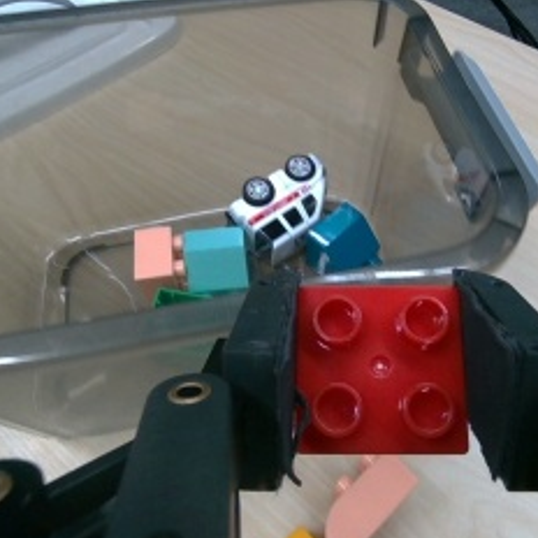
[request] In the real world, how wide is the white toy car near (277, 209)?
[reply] Probably around 4.1 centimeters.
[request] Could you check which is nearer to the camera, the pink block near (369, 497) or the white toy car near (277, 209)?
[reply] It's the pink block.
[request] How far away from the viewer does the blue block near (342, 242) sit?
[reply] Somewhere near 27.4 centimeters.
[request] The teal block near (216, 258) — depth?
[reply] 26.6 centimeters from the camera.
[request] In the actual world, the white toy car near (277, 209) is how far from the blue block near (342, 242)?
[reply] Somewhere around 3.9 centimeters.
